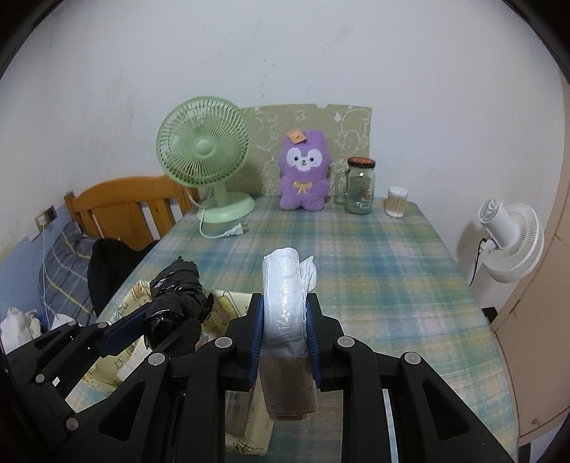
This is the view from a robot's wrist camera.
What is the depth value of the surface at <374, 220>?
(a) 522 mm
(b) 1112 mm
a
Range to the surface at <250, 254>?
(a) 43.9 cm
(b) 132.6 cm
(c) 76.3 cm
a
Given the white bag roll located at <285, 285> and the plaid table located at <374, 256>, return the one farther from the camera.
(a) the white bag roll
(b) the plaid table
b
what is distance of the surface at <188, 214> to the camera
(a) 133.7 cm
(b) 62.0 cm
b
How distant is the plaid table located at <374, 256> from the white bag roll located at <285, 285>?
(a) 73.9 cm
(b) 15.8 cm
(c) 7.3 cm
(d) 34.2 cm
d
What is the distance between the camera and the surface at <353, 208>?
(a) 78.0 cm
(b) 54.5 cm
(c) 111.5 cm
b
